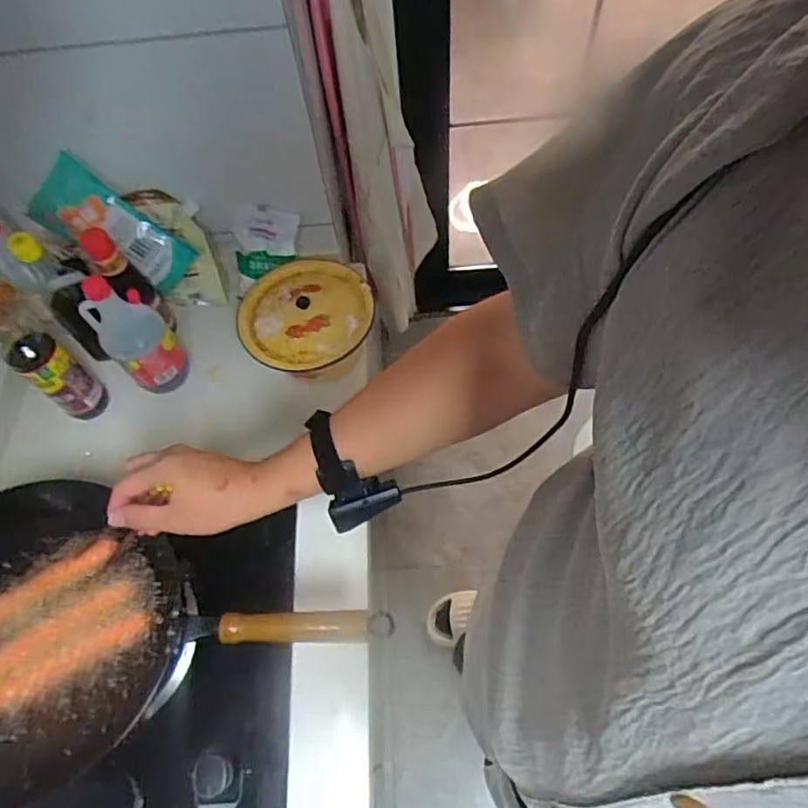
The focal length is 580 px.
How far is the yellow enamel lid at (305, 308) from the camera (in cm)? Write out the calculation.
Edge pixels: (236, 316), (375, 315)
True size ~ 21.8 cm
Size in pixels = sqrt((375 - 236)**2 + (316 - 315)**2) = 139 px
Distance from the camera = focal length * true size / size in pixels = 580 * 21.8 / 139 = 91.0 cm
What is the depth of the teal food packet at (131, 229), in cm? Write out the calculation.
Edge pixels: (43, 180), (182, 281)
True size ~ 27.5 cm
Size in pixels = sqrt((182 - 43)**2 + (281 - 180)**2) = 172 px
Distance from the camera = focal length * true size / size in pixels = 580 * 27.5 / 172 = 92.7 cm
